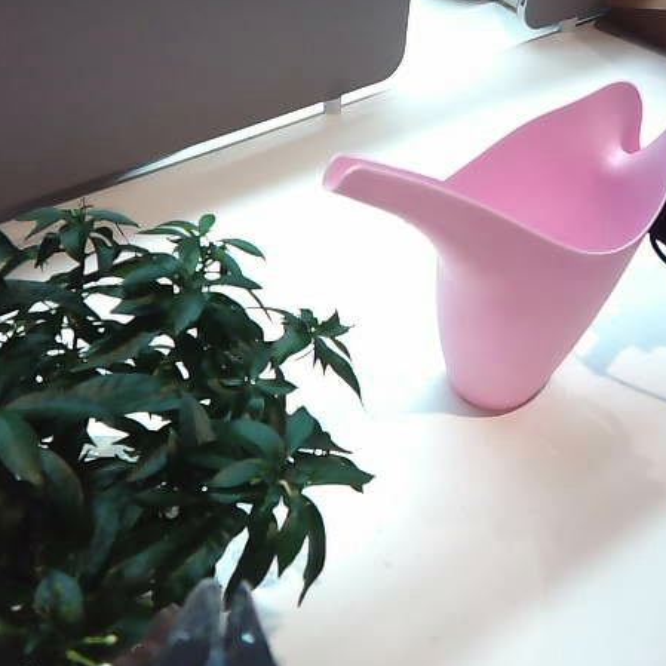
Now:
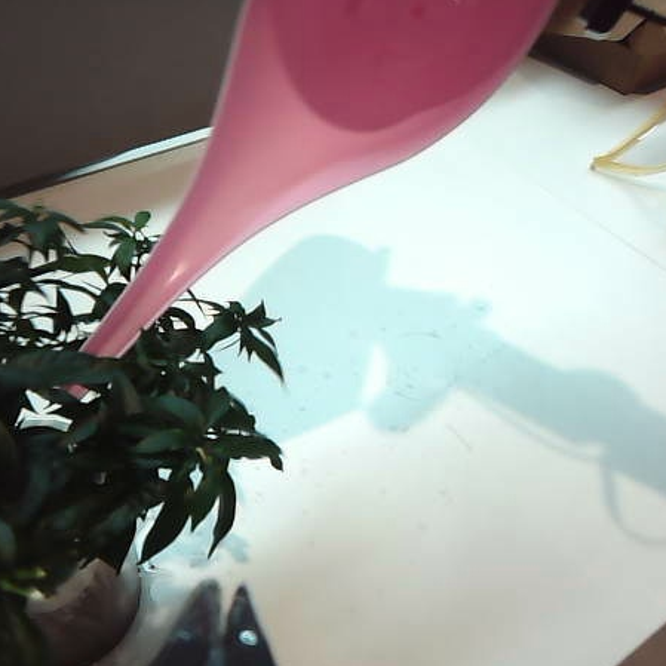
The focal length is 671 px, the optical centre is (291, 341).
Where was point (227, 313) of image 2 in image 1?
[299, 323]
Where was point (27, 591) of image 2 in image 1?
[96, 663]
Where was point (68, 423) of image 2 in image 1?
[136, 454]
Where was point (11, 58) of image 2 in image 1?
[71, 64]
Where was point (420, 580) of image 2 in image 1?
[514, 606]
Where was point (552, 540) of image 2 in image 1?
[661, 562]
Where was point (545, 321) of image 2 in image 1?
[640, 317]
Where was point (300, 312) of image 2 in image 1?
[370, 314]
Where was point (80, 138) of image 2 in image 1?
[141, 142]
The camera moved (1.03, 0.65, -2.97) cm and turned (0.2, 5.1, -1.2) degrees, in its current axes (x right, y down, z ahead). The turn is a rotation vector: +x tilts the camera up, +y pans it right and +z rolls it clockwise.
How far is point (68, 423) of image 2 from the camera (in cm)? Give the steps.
Same point in image 1: (136, 454)
Lens distortion: small
Corrected for the turn = (136, 454) rotated by (-0.2, -5.1, 1.2) degrees = (69, 455)
Parallax in y = 455 - 423 = 32 px
Pixels from centre = 455 - 341 = 114 px
Depth = (focal length * move down - pixels from centre * move ahead) / parallax = (671 * 0.65 - 114 * (-2.97)) / 32 = (436.15 - (-338.58)) / 32 = 774.73 / 32 = 24.2 cm
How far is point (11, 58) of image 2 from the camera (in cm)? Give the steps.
Same point in image 1: (71, 64)
Lens distortion: small
Corrected for the turn = (71, 64) rotated by (-0.2, -5.1, 1.2) degrees = (9, 52)
Parallax in y = 52 - 58 = -6 px, too small to triangulate
Depth by eye ≈ 66.6 cm
